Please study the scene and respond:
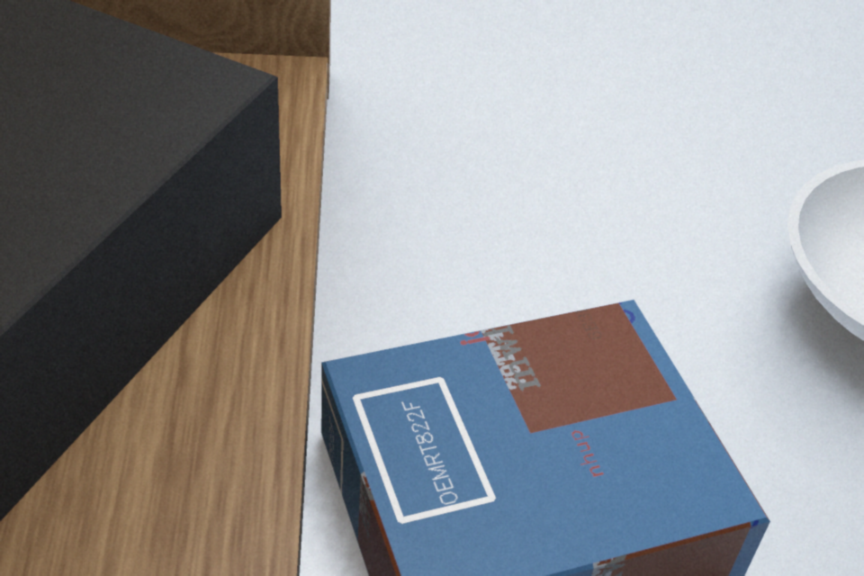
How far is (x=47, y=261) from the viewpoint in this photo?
0.251 metres

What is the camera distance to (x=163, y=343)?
0.985ft

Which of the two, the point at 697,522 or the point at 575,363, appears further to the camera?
the point at 575,363

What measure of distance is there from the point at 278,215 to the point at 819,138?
0.636ft

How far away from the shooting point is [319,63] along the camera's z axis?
39.2cm

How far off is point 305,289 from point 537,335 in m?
0.065

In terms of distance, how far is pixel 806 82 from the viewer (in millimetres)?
434

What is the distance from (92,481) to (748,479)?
0.530ft

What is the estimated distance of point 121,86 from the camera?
0.295 metres

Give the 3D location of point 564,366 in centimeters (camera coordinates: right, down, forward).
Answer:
(3.2, 1.9, 29.0)

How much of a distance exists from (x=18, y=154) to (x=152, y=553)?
0.095 metres

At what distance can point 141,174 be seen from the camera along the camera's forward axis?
0.272 meters

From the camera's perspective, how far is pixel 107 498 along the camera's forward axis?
0.881 feet

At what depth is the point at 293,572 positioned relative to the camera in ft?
0.848

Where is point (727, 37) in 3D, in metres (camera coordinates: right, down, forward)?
(0.111, -0.094, 0.451)

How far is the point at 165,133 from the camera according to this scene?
283 millimetres

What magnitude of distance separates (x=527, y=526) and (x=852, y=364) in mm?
130

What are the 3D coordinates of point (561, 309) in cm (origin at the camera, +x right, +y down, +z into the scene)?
(3.7, 0.6, 34.4)

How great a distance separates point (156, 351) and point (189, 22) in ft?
0.436

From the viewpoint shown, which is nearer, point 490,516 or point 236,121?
point 490,516
